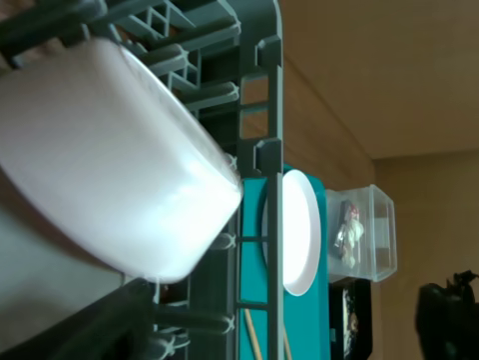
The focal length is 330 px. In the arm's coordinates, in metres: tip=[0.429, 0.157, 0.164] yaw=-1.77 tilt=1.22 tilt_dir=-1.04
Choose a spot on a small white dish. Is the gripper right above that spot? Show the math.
Small white dish: at (301, 218)
Where the gripper would land: (0, 274)
Error right in the image ≈ 0.405 m
Error up in the image ≈ 0.070 m
Image right, in the arm's axes = (cos(yaw), sin(yaw)) = (cos(-1.77), sin(-1.77)) = (-0.198, -0.980)
Image up, in the arm's axes = (-sin(yaw), cos(yaw)) = (0.980, -0.198)
Move = error right × image right + error up × image up = 0.405 × (-0.198, -0.980) + 0.070 × (0.980, -0.198) = (-0.012, -0.411) m
Goal = tip + move = (0.429, 0.157) + (-0.012, -0.411) = (0.417, -0.254) m
Distance to move = √((-0.012)² + (-0.411)²) = 0.411 m
Lined up (within 0.02 m)? 0.411 ≥ 0.02, so no
